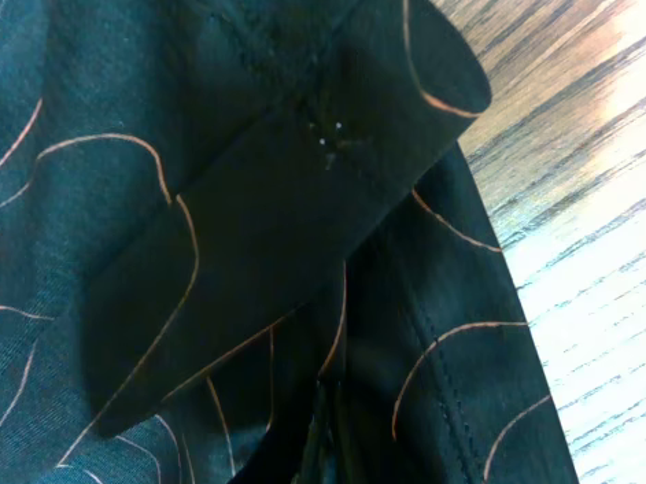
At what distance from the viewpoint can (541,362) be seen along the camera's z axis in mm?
89

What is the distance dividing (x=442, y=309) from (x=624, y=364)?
44 millimetres

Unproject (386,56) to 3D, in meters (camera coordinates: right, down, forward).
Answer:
(0.010, -0.029, 0.069)

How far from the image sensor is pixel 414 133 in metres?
0.074

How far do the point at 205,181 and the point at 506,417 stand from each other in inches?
2.97

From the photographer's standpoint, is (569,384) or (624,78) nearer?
(624,78)

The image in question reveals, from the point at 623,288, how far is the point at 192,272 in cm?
8.4

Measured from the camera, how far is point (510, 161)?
0.079 meters

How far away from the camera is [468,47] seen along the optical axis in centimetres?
7.1

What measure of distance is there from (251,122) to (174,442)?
0.247 feet

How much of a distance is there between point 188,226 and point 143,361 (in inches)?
1.25

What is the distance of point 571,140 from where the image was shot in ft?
0.253

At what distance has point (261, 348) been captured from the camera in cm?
9.2

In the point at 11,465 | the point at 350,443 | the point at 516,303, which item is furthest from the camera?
the point at 11,465

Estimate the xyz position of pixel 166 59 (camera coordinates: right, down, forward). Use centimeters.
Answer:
(-2.6, -3.0, 7.3)

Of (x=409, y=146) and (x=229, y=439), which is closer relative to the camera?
(x=409, y=146)

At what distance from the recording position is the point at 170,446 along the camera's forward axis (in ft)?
0.340

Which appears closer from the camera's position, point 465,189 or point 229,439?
point 465,189

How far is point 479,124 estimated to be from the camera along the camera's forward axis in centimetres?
7.7

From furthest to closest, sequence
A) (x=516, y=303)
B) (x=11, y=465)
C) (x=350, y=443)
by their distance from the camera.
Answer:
(x=11, y=465), (x=516, y=303), (x=350, y=443)

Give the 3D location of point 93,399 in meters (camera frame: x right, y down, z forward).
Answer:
(-0.050, 0.035, 0.098)

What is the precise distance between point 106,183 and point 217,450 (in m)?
0.065

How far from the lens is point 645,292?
3.42 inches
